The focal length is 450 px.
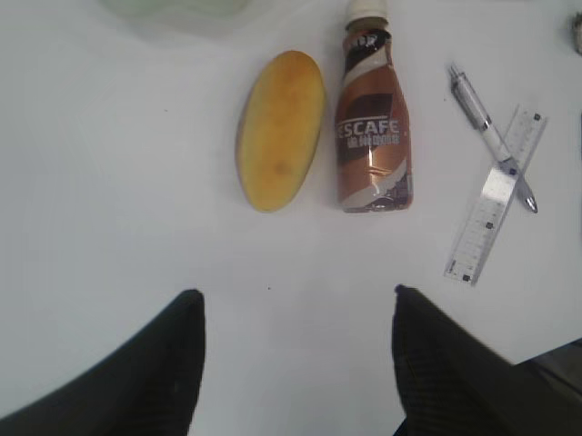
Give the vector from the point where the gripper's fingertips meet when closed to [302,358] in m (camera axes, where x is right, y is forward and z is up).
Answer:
(0.007, 0.255, -0.098)

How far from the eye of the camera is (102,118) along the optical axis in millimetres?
358

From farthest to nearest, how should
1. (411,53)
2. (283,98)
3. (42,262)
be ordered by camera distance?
1. (411,53)
2. (42,262)
3. (283,98)

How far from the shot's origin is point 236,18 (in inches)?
14.47

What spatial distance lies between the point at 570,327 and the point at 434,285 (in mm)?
132

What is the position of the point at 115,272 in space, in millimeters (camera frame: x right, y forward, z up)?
(-140, 360, -55)

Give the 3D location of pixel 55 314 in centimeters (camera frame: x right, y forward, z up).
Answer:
(-18.6, 35.6, -8.8)

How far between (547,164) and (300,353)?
0.270m

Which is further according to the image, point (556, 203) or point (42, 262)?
point (556, 203)

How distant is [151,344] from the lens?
0.290 feet

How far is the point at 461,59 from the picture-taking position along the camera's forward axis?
0.386 metres

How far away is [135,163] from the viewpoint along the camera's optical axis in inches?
14.19

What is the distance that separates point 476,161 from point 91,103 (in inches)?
12.71

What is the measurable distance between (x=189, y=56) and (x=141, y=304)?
0.670 feet

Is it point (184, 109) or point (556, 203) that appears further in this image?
point (556, 203)

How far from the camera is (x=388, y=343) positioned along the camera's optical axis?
0.384 metres

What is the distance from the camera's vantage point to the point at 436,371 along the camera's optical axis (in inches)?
3.56

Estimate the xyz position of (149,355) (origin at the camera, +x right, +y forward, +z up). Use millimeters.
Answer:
(-27, 84, -29)

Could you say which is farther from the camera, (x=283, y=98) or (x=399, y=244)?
(x=399, y=244)

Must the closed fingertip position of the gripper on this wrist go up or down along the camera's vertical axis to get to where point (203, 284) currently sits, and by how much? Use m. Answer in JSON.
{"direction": "down", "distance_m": 0.035}

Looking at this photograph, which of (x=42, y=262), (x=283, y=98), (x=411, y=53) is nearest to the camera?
(x=283, y=98)

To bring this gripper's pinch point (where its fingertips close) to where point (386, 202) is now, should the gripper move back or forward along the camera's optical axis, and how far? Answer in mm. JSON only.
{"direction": "forward", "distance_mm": 202}

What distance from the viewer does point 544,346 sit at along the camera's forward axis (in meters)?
0.399

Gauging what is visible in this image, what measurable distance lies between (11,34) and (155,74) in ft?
0.371

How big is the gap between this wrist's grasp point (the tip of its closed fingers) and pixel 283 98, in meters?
0.216

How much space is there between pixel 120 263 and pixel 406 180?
0.233 metres

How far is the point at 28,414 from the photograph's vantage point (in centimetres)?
6.6
